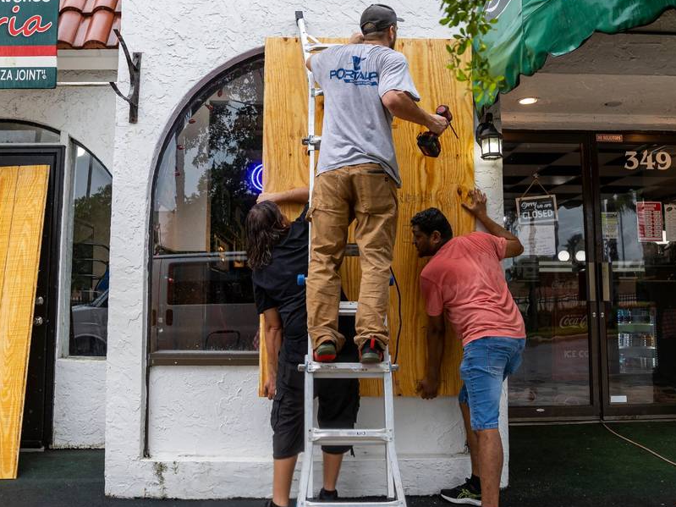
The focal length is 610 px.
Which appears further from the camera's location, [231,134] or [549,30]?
[231,134]

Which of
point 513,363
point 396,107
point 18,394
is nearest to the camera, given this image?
point 396,107

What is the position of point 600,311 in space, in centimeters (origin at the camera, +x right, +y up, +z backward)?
(251, -55, -590)

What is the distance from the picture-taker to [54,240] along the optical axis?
519 centimetres

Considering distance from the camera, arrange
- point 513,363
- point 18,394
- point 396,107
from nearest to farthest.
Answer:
1. point 396,107
2. point 513,363
3. point 18,394

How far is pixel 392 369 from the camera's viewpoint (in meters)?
3.17

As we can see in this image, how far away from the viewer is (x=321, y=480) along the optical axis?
4.12 metres

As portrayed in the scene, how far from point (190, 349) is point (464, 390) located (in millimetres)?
1935

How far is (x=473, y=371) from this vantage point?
363 centimetres

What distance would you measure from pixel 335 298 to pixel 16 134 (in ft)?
12.4

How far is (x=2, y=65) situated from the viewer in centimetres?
451

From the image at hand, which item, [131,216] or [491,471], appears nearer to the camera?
[491,471]

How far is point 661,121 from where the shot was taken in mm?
5879

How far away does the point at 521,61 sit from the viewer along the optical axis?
344 centimetres

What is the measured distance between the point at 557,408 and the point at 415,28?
368 centimetres

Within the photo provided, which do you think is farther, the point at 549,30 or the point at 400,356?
the point at 400,356

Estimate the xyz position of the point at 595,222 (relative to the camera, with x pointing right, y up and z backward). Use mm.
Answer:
(2498, 308, -5948)

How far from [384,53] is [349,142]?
0.53 metres

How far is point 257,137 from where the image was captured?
465 cm

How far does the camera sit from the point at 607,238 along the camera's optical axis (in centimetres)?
598

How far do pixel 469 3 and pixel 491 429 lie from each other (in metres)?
2.30

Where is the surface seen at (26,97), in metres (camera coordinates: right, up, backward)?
(-2.73, 1.36, -5.24)

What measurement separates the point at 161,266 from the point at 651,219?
15.2 ft
